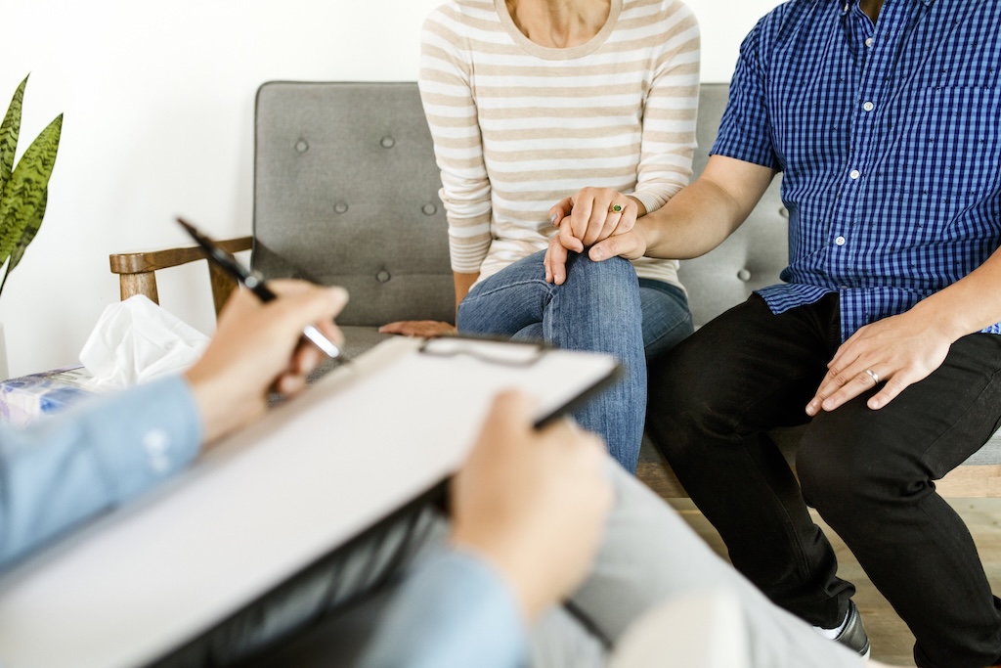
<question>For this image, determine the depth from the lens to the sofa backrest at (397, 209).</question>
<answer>2.10 m.</answer>
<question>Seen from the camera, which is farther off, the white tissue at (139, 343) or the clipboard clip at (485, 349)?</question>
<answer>The white tissue.</answer>
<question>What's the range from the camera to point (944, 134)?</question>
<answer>1.50 m.</answer>
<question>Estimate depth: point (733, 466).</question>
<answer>1.52 m.</answer>
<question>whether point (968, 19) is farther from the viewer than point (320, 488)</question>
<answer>Yes.</answer>
